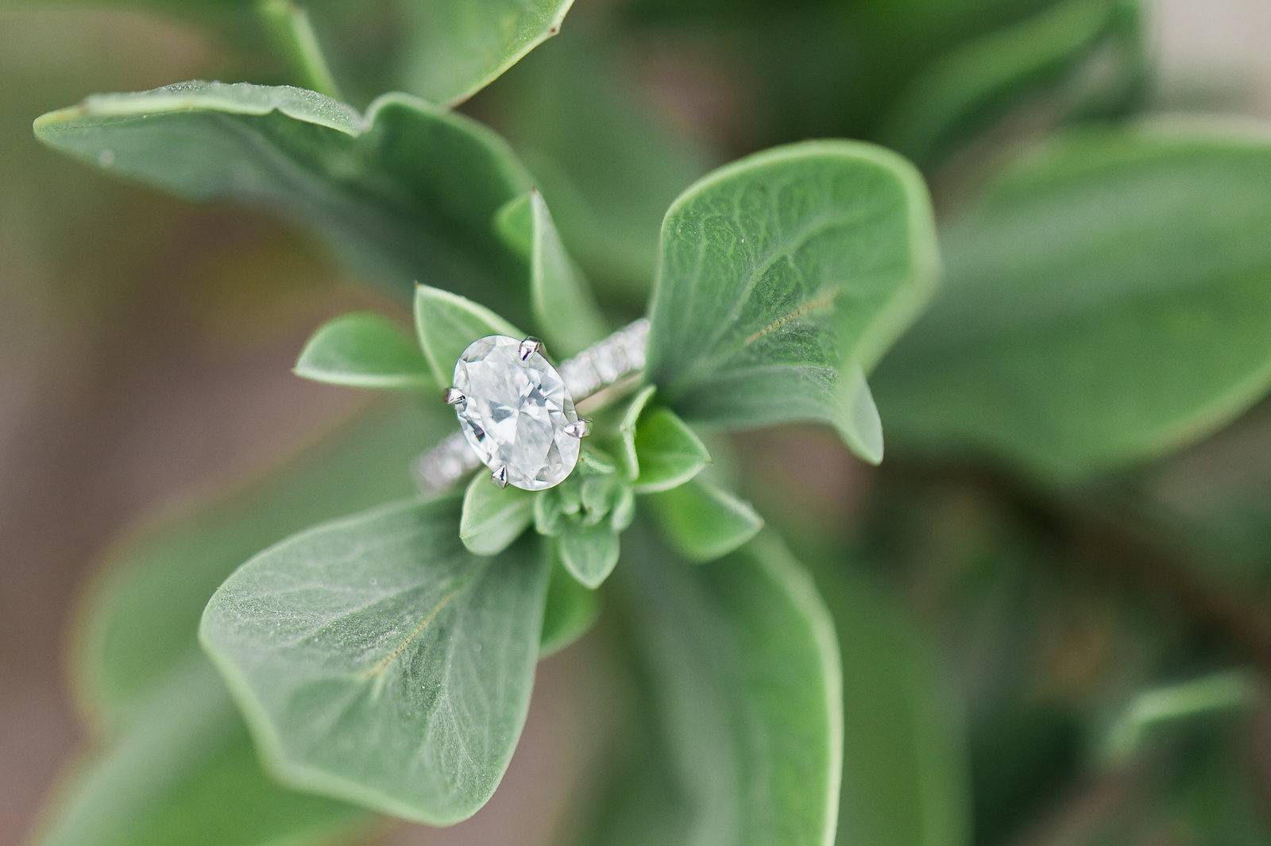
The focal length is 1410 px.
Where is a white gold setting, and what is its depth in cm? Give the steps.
Location: (524, 411)
Edges: (417, 479), (646, 329)
Apparent span = √((646 - 417)² + (479 - 329)²) = 274 px
True span ≈ 1.7 cm
Depth = focal length × true span / apparent span = 1410 × 1.7 / 274 = 8.7 cm
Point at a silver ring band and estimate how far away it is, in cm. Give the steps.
Location: (578, 386)
Edges: (416, 485), (647, 333)
Apparent span = √((647 - 416)² + (485 - 333)²) = 277 px
True span ≈ 1.9 cm
Depth = focal length × true span / apparent span = 1410 × 1.9 / 277 = 9.7 cm
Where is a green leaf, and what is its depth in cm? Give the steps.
Location: (321, 174)
Edges: (42, 117), (523, 266)
Apparent span = √((523 - 42)² + (266 - 117)²) = 504 px
True span ≈ 3.4 cm
Depth = focal length × true span / apparent span = 1410 × 3.4 / 504 = 9.5 cm
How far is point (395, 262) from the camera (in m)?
0.11
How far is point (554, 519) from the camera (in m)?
0.09
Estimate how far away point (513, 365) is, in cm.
8.7
